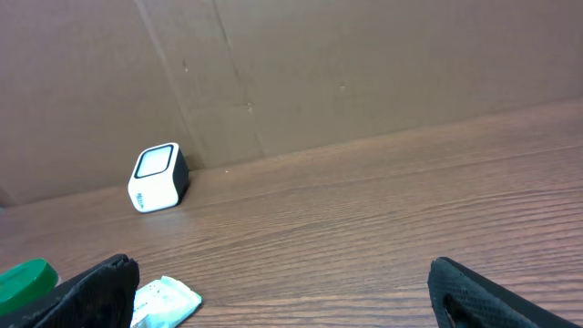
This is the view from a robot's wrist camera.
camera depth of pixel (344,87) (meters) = 0.573
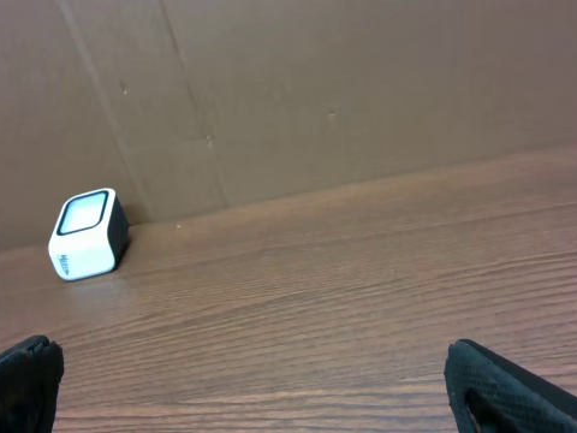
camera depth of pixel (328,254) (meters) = 0.461
